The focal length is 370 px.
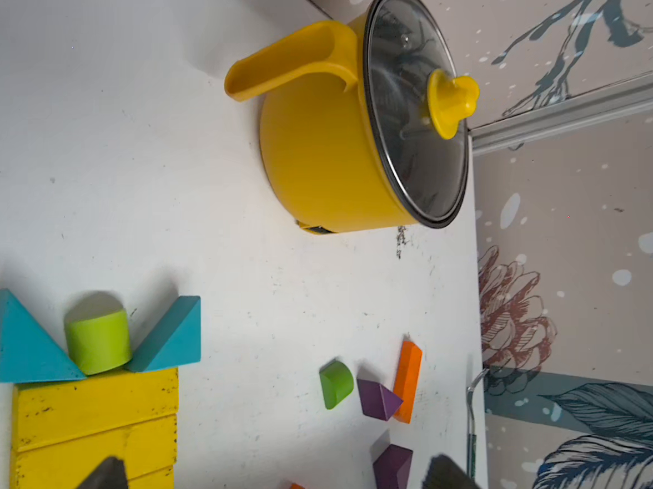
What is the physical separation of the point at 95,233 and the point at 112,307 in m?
0.046

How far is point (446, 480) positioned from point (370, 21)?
25.7 centimetres

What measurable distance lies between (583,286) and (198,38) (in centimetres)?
69.7

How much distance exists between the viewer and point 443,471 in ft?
0.294

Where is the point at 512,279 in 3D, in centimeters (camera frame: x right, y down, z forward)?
(34.4, 6.3, 76.6)

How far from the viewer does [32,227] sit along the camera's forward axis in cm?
19.1

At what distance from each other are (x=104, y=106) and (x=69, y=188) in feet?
0.192

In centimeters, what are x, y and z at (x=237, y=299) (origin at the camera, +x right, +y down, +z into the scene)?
(-7.5, 4.2, 29.9)

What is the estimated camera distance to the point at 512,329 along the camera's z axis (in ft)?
2.476

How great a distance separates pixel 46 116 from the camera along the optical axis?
0.668ft

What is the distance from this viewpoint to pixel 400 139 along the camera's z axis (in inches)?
10.73

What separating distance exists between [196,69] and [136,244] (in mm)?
143

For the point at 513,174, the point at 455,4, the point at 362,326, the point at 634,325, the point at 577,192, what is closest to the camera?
the point at 362,326

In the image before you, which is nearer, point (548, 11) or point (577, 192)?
point (548, 11)

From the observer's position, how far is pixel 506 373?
0.752 meters

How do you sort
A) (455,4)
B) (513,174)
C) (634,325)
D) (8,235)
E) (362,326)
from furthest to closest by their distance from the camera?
(513,174) > (634,325) > (455,4) > (362,326) > (8,235)

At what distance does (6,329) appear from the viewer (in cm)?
15.6

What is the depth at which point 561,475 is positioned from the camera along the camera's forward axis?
0.679 m

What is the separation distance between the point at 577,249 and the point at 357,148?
1.966ft

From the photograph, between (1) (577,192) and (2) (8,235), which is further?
(1) (577,192)

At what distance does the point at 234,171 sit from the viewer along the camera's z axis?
12.23 inches

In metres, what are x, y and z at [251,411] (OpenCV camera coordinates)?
(-0.064, 0.130, 0.299)

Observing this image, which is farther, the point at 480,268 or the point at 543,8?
the point at 480,268
